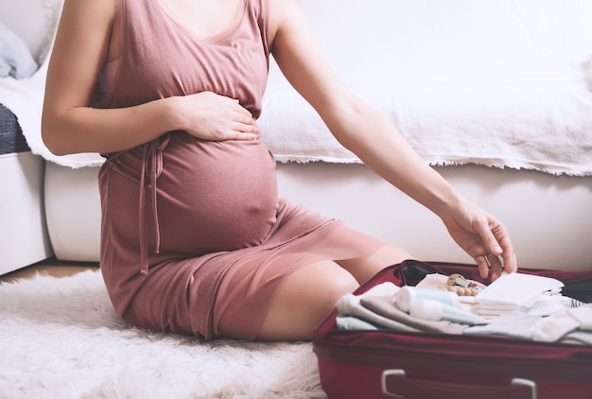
(1) How long is the dress waist tie located at <154, 174> at its longest point? [metres]
Solution: 0.28 m.
(2) What is the depth value of the dress waist tie located at <154, 174>? [metres]
Solution: 2.16 m.
